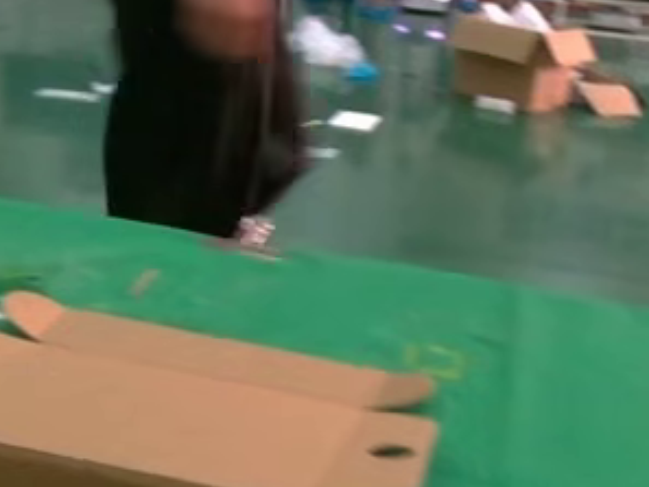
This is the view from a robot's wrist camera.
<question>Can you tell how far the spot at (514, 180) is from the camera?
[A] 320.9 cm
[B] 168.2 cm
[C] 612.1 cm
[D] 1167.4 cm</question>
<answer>A</answer>
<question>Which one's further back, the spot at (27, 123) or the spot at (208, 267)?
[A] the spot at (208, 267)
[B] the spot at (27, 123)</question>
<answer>B</answer>
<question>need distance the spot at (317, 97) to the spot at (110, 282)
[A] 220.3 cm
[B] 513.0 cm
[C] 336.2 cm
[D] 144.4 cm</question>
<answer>C</answer>
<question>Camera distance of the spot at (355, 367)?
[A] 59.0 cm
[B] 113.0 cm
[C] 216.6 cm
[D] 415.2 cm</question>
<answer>A</answer>
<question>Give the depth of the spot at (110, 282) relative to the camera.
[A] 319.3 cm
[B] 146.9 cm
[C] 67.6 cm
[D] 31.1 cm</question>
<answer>C</answer>
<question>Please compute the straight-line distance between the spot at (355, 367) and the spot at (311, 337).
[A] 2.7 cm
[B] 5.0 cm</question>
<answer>B</answer>
